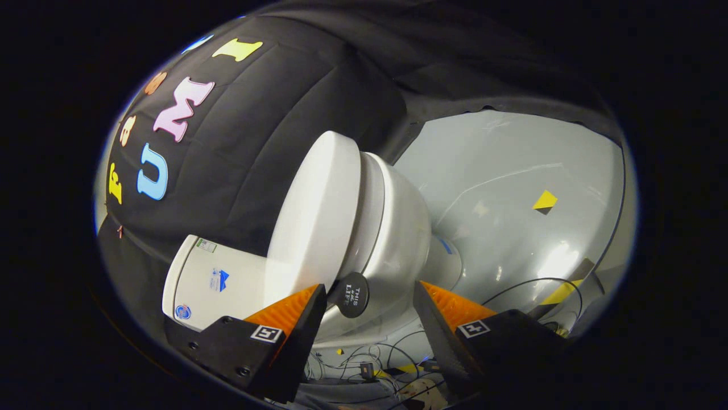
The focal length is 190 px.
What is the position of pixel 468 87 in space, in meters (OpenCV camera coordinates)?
(0.395, -0.569, 0.491)

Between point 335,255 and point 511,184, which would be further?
point 511,184

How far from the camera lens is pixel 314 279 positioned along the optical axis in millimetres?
142

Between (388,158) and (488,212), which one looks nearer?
(488,212)

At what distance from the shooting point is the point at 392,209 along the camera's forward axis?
163mm

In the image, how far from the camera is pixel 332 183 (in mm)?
151

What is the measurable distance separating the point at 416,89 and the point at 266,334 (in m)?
1.028

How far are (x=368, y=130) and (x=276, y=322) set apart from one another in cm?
88.8

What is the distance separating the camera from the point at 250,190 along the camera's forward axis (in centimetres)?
71.6

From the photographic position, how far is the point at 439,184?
54.8 cm

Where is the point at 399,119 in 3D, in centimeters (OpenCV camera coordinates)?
(15.9, -54.8, 84.3)

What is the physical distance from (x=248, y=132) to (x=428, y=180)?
0.756 metres

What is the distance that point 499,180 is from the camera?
0.371 m

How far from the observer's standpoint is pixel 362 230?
6.16 inches

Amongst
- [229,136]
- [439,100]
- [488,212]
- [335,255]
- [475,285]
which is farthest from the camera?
[439,100]

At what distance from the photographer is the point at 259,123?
1.961 feet

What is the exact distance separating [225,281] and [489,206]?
2.213 ft

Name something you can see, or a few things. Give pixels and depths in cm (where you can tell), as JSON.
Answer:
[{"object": "yellow-and-black marker", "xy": [545, 201]}, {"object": "toilet", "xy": [392, 239]}, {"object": "pale grey floor", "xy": [511, 170], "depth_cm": 34.7}]
